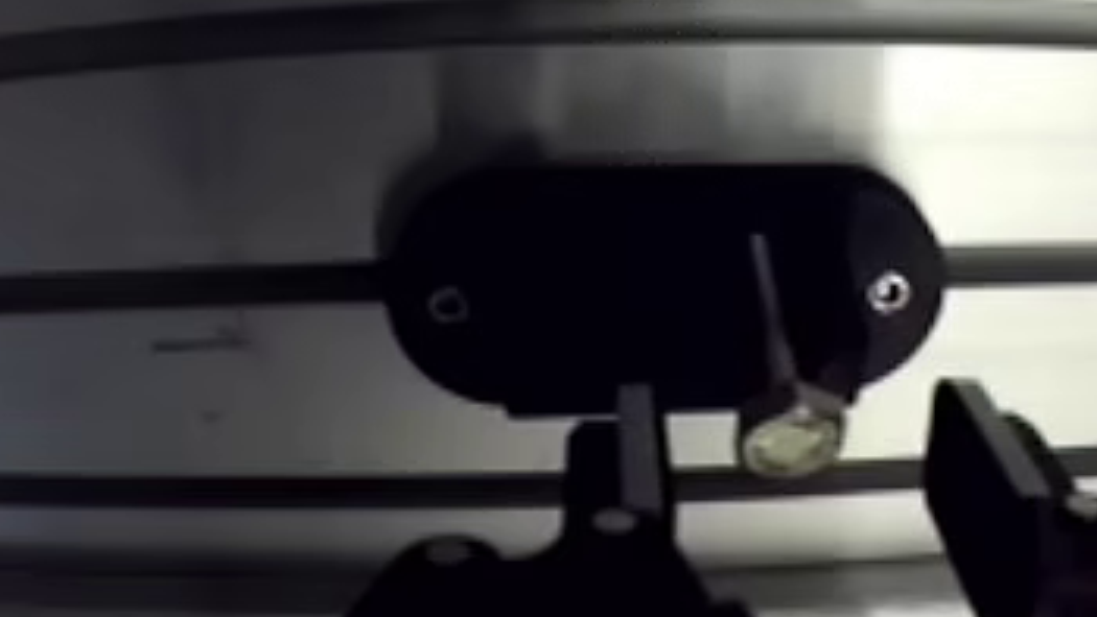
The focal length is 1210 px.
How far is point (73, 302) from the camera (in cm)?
23.2
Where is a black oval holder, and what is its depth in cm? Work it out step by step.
Position in the image: (550, 289)
Opposite edges: (383, 292), (944, 292)
Span in the image = 944 - 383 = 561 px
True span ≈ 10.3 cm
Distance from the camera = focal length · true span / span in the image = 1210 · 10.3 / 561 = 22.2 cm
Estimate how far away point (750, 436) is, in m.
0.185
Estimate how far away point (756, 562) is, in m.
0.264
